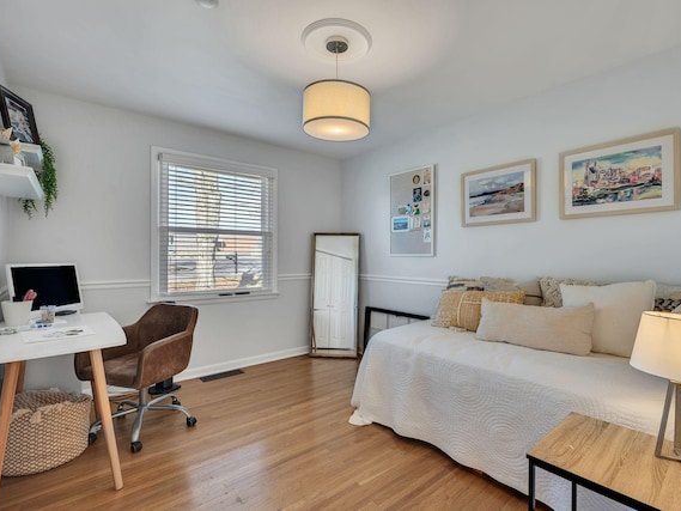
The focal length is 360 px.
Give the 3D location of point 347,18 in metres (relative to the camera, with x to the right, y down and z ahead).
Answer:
(0.04, -1.24, 1.87)

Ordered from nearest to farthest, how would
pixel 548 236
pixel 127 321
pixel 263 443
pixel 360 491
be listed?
pixel 360 491
pixel 263 443
pixel 548 236
pixel 127 321

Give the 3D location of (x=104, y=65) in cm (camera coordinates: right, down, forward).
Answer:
(-156, -126, 243)

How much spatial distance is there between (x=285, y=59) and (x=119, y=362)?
2308 mm

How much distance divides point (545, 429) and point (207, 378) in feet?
9.46

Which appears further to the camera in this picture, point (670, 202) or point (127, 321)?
point (127, 321)

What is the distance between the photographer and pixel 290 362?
3971mm

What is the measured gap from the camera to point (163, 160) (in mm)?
3346

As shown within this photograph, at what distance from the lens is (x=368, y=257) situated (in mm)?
4236

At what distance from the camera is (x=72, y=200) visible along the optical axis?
9.62 feet

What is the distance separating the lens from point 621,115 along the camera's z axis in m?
2.30

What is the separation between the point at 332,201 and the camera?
455 cm

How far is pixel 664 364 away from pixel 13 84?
13.3 ft

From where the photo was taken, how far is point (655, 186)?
217 cm

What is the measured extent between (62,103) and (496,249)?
146 inches

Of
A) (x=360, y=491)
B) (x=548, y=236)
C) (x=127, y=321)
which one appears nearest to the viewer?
(x=360, y=491)

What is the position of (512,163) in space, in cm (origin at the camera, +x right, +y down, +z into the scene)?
(142, -76, 287)

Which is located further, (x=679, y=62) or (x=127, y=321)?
(x=127, y=321)

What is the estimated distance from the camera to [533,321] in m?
2.16

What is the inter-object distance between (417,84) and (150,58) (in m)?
1.79

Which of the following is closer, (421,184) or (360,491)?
(360,491)

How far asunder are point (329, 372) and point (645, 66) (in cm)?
346

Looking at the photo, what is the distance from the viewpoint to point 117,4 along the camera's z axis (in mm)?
1846
